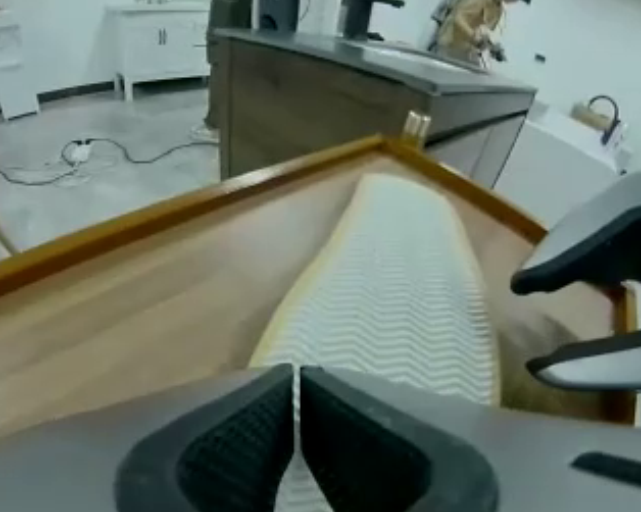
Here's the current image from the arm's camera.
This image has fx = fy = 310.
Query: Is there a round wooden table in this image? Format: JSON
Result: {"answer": false}
